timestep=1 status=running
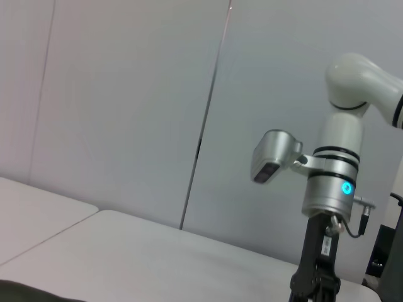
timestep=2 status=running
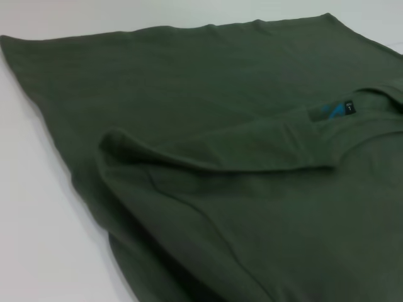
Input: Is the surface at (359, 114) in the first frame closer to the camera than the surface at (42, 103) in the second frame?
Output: no
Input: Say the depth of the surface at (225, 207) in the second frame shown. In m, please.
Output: approximately 0.28 m
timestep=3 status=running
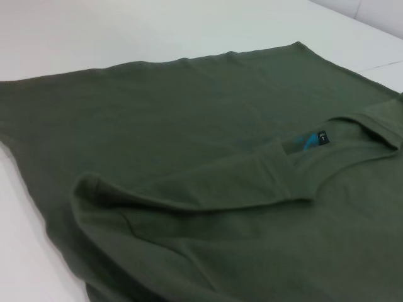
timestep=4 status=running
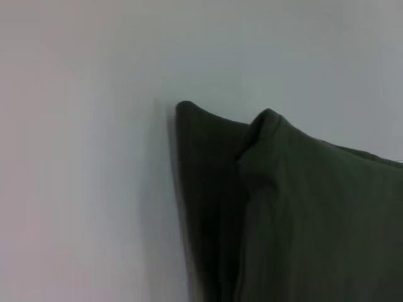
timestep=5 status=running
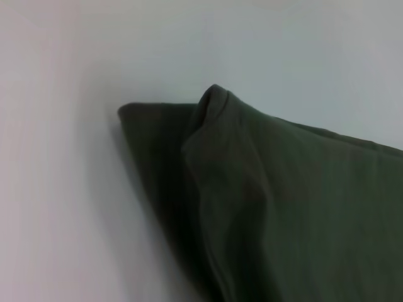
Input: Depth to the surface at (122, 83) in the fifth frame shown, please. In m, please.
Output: approximately 0.22 m
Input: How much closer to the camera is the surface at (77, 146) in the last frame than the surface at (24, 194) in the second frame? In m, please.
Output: 0.08 m
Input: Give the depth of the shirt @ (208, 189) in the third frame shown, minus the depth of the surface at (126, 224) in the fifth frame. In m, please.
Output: 0.15 m
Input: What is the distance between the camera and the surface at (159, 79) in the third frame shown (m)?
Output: approximately 0.50 m
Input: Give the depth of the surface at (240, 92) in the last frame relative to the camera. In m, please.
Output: approximately 0.28 m
